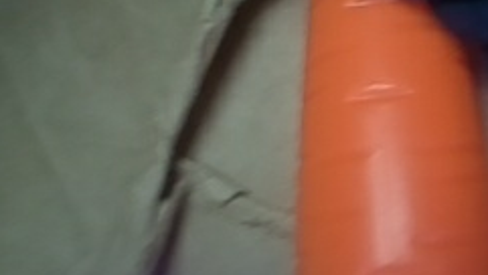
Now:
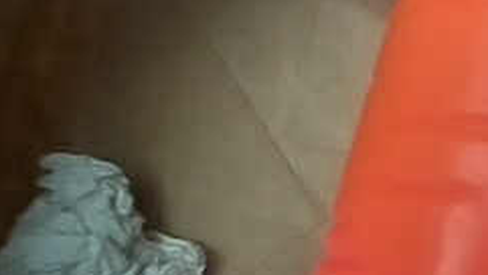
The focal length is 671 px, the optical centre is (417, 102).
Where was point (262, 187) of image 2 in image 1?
[12, 197]
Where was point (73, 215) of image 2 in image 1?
out of view
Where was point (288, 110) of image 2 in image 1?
[56, 88]
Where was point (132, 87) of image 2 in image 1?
out of view
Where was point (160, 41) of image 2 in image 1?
out of view
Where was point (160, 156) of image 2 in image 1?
out of view
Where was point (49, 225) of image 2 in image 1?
out of view
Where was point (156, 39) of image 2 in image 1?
out of view
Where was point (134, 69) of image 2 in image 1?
out of view
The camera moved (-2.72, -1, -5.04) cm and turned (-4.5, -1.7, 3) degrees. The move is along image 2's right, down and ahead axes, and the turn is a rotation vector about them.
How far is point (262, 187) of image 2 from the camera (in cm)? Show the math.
Match in image 1: (12, 197)
Lens distortion: too large to triangulate
Depth ≈ 16.6 cm
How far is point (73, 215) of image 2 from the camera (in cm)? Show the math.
Match in image 1: out of view, so can't triangulate
Depth ≈ 14.4 cm
